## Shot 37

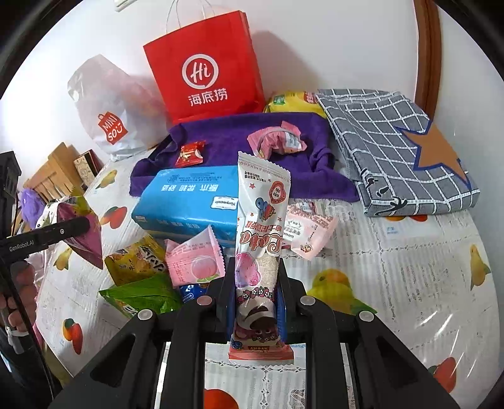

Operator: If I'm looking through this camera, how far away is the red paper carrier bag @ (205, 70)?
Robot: 0.310 metres.
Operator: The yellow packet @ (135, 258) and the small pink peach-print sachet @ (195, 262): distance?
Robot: 0.080 metres.
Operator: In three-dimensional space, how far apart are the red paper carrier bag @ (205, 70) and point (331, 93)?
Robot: 0.284 metres.
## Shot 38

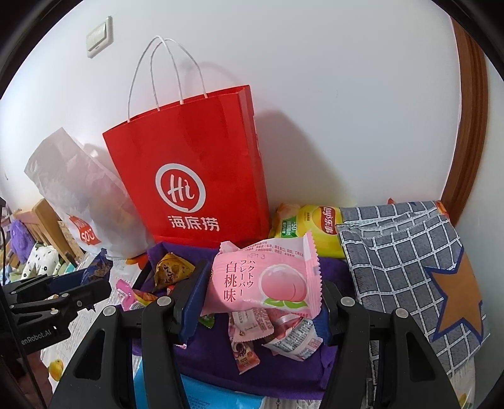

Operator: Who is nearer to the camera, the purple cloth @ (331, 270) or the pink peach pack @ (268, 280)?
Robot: The pink peach pack.
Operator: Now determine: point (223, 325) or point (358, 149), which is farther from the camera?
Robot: Point (358, 149).
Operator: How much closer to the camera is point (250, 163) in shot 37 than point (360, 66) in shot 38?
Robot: 0.120 metres.
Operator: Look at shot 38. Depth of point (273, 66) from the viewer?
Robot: 0.246 metres.
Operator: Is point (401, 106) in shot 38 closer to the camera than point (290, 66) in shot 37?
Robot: Yes.
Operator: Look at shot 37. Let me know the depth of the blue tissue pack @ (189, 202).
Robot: 0.199 metres.
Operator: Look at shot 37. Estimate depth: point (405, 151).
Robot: 0.255 metres.
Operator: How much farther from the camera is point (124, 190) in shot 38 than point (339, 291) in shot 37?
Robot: 0.168 metres.
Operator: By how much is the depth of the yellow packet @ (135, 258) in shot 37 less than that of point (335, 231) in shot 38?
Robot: 0.136 metres.
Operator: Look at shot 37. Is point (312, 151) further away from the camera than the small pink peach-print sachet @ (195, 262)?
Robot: Yes.
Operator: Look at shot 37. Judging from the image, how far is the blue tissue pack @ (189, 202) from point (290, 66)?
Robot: 0.435 metres.
